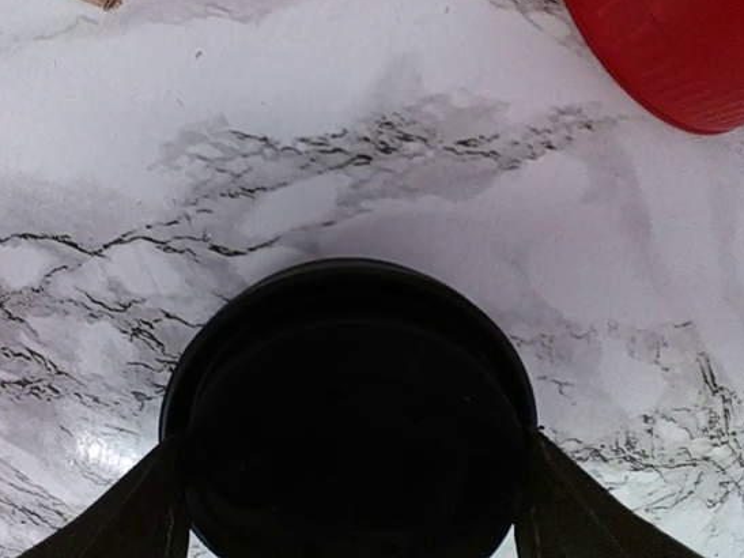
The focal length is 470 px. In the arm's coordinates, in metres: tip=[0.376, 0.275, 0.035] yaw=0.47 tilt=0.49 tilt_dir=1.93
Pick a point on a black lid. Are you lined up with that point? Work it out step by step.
Black lid: pixel (351, 407)
Where the gripper would land: (352, 465)
Error right in the image ≈ -0.001 m
Error up in the image ≈ 0.017 m
Image right, in the arm's axes = (cos(yaw), sin(yaw)) = (cos(0.47), sin(0.47)) = (0.892, 0.453)
Image up, in the arm's axes = (-sin(yaw), cos(yaw)) = (-0.453, 0.892)
Move = error right × image right + error up × image up = -0.001 × (0.892, 0.453) + 0.017 × (-0.453, 0.892) = (-0.009, 0.015) m
Target = tip + move = (0.376, 0.275) + (-0.009, 0.015) = (0.367, 0.290) m
Length of the move = √((-0.009)² + 0.015²) = 0.017 m
Lined up (within 0.02 m)? 0.017 < 0.02, so yes
